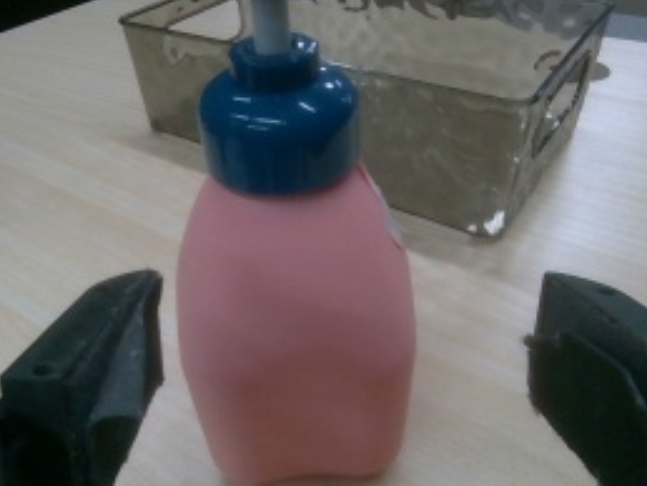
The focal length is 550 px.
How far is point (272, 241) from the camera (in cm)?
12.9
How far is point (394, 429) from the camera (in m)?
0.175
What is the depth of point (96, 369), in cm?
7.1
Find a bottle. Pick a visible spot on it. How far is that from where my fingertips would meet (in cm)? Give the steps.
Where the fingertips would meet: at (338, 297), depth: about 11.2 cm
Bottle: at (294, 271), depth: about 13.1 cm
Ahead = object depth - fingertip depth = 13.1 - 11.2 = 1.9 cm
Right of the fingertips: about -0.9 cm
Down from the fingertips: about -0.5 cm
Distance = sqrt(ahead^2 + right^2 + down^2) = sqrt(1.9^2 + (-0.9)^2 + (-0.5)^2) = 2.2 cm
